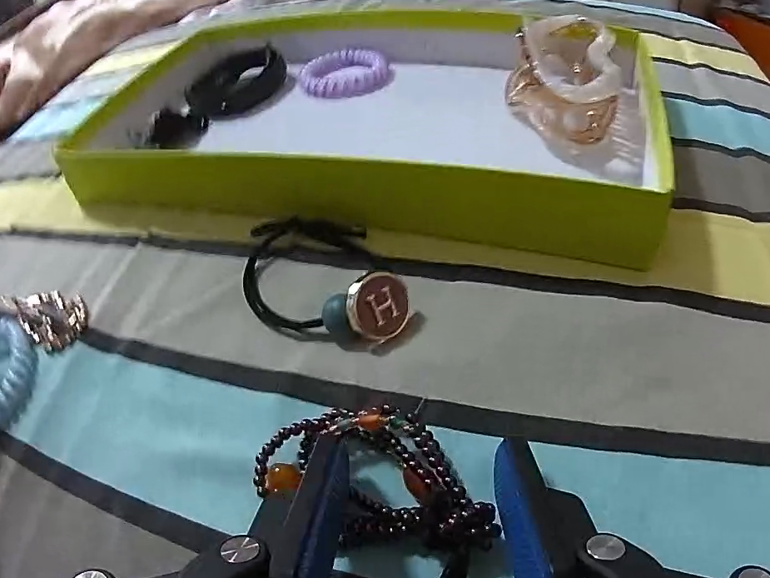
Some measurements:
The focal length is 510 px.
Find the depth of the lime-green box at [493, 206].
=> 156 mm
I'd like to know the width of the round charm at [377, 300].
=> 19 mm
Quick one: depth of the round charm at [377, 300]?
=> 149 mm
